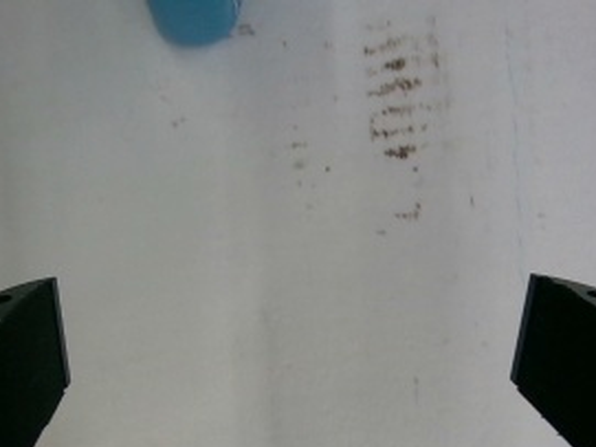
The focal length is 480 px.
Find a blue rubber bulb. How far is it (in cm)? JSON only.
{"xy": [194, 23], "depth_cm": 23.9}
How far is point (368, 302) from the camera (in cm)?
26.1
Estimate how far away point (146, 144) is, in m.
0.252
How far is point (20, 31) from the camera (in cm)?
24.7
